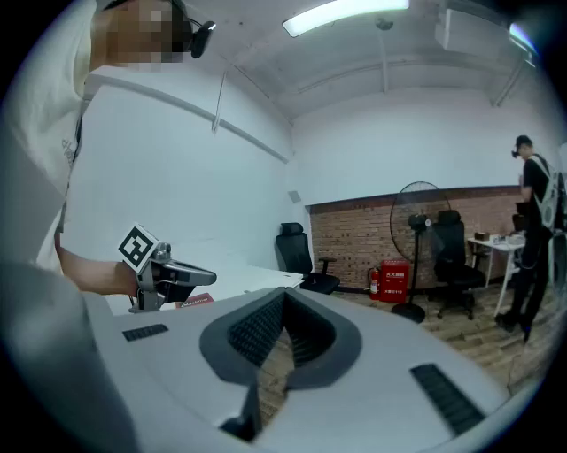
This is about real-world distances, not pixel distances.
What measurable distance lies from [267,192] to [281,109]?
159.4cm

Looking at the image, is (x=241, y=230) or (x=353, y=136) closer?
(x=241, y=230)

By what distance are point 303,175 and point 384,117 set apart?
4.974 ft

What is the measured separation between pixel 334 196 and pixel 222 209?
4.775 feet

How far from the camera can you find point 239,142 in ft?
4.023

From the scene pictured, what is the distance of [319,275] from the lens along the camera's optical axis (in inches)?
63.15

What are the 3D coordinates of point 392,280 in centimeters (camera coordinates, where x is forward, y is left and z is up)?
(133.2, -135.5, -67.7)

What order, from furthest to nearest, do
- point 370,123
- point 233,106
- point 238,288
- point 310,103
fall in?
point 310,103, point 370,123, point 233,106, point 238,288

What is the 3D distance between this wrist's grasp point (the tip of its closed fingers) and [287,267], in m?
1.470

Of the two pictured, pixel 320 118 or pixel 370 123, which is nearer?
pixel 370 123

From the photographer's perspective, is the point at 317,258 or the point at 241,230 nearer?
the point at 241,230

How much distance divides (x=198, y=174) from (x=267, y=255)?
3.431 ft

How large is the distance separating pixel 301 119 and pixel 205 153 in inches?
76.80

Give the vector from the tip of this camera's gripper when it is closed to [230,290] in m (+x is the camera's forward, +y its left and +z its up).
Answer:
(0.593, 0.299, -0.321)

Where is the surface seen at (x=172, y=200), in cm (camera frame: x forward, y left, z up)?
(72.8, 73.6, 16.8)

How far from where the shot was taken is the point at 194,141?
83.6 cm

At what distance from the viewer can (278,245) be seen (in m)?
1.546

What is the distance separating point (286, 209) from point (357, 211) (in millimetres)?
1015

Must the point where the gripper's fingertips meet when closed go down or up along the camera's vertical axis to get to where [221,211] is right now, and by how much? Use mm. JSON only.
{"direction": "up", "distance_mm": 176}

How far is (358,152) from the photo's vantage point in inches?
62.02

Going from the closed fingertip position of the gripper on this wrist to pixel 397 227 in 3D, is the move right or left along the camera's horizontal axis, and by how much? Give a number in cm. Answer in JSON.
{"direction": "right", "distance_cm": 124.2}

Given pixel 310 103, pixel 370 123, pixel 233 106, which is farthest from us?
pixel 310 103

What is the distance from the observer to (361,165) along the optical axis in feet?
5.169

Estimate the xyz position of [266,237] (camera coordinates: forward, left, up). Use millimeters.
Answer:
(1495, 200, -133)

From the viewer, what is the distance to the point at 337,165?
5.726 ft

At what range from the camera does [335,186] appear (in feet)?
5.847

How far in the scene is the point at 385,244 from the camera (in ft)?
5.101
